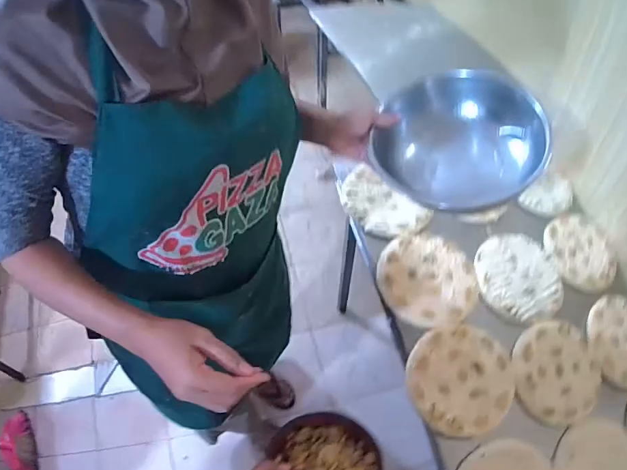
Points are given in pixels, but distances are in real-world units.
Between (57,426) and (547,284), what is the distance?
5.405 ft

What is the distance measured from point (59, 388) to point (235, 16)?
1535mm

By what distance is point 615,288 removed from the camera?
0.760 m

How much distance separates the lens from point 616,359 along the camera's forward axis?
2.162 feet

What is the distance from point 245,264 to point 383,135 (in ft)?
0.914

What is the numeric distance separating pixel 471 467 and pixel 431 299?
306mm

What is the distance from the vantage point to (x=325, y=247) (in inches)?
69.04

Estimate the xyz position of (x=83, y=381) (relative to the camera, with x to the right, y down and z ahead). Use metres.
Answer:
(-0.881, 0.537, 1.359)

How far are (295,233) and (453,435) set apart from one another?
4.197 ft

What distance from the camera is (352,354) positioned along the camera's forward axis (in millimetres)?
1456

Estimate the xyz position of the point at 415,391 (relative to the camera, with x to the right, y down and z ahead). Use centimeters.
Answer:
(17.1, 25.3, 64.2)

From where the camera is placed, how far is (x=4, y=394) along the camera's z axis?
129.5 cm

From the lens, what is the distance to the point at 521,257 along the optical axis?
31.55 inches

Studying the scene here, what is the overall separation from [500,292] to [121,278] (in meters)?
0.661

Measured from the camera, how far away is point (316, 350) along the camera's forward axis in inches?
57.58

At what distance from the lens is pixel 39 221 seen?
0.417 metres

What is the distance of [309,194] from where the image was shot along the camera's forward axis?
1.923m

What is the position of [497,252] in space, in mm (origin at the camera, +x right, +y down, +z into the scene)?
(381, 27, 809)
